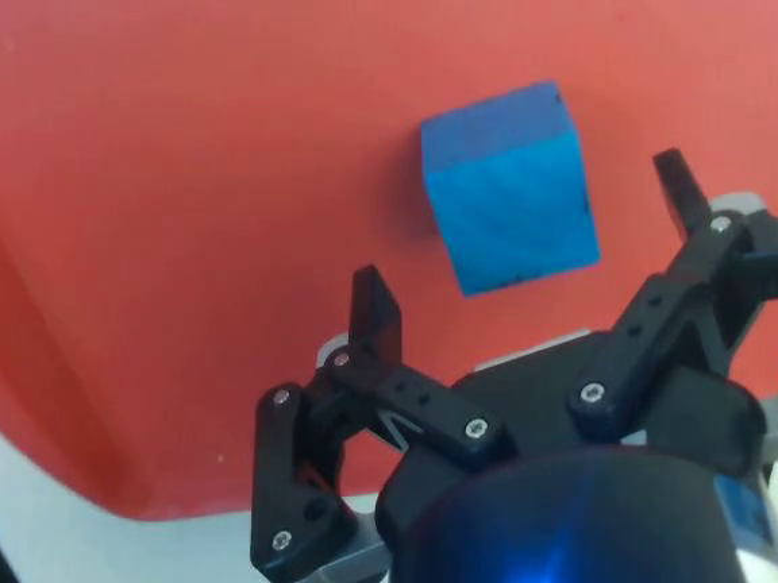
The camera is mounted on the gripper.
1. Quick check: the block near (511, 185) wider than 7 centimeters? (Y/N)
N.
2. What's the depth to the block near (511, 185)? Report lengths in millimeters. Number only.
246
